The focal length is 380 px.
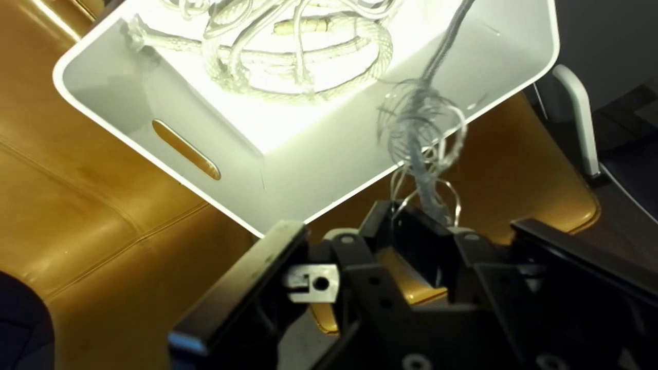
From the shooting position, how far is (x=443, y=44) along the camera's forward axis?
1.588ft

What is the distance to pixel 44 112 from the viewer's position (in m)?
0.472

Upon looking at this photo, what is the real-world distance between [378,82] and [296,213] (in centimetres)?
21.3

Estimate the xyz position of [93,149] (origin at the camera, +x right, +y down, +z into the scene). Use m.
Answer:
(-0.324, -0.049, 0.521)

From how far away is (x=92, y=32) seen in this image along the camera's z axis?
0.276m

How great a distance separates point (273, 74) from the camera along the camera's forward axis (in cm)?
48.5

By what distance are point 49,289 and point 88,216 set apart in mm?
163

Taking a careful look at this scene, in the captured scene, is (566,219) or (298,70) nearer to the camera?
(566,219)

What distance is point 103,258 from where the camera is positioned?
2.082 ft

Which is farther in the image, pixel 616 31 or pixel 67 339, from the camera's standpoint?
pixel 616 31

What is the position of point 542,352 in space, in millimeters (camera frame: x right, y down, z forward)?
(41, 32, 72)

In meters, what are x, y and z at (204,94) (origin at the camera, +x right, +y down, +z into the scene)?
(-0.159, -0.116, 0.483)

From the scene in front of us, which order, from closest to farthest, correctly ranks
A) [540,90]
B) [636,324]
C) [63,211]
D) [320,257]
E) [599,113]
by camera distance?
[636,324] → [320,257] → [63,211] → [540,90] → [599,113]

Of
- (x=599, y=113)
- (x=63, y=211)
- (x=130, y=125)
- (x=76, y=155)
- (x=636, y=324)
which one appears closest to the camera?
(x=636, y=324)

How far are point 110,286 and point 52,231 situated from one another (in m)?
0.123

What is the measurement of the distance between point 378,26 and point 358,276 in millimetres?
427

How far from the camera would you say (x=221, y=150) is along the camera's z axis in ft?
1.572

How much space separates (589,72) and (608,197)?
0.375 m

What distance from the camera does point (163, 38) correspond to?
1.364 ft

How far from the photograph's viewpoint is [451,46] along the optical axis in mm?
475

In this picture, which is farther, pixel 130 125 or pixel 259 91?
pixel 259 91

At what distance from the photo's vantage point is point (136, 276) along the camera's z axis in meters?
0.607

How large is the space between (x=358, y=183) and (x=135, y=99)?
0.813 ft
